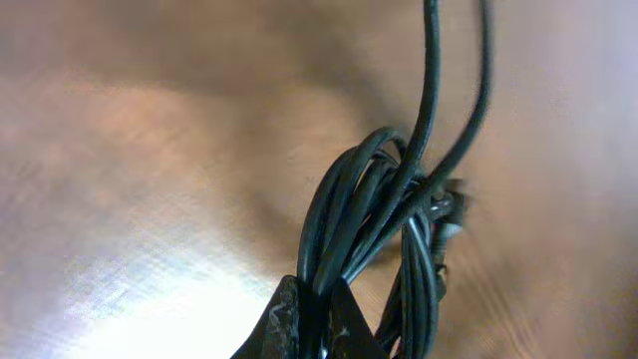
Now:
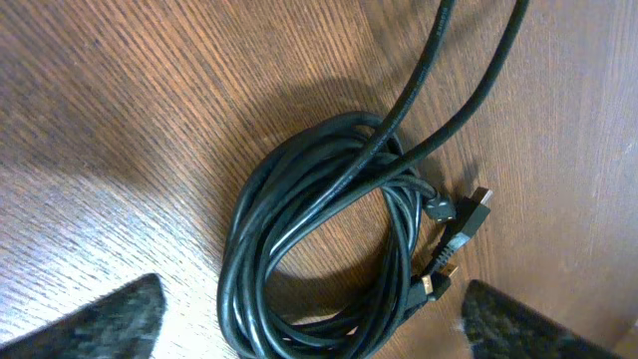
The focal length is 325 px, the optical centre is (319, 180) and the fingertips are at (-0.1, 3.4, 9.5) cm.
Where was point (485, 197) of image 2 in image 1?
[463, 187]
